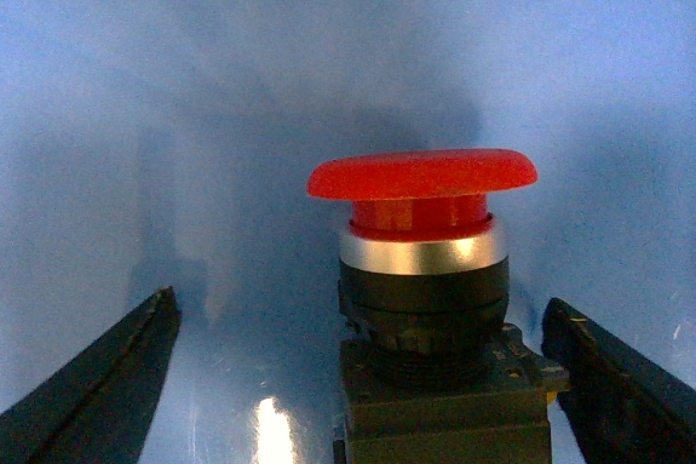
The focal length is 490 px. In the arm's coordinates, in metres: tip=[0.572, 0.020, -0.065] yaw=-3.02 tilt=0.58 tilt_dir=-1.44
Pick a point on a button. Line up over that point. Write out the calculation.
Button: at (424, 258)
Spot straight below the gripper: (350, 294)
Error right in the picture ~ 0.008 m
Error up in the picture ~ 0.010 m
Picture right, in the arm's axes = (cos(yaw), sin(yaw)) = (cos(-3.02), sin(-3.02)) = (-0.993, -0.121)
Picture up, in the arm's axes = (-sin(yaw), cos(yaw)) = (0.121, -0.993)
Move = error right * picture right + error up * picture up = 0.008 * (-0.993, -0.121) + 0.010 * (0.121, -0.993) = (-0.007, -0.011) m
Goal = tip + move = (0.572, 0.020) + (-0.007, -0.011) = (0.565, 0.009) m
Length of the move = sqrt((-0.007)**2 + (-0.011)**2) = 0.013 m
Lined up before moving (within 0.02 m)? 0.013 < 0.02, so yes
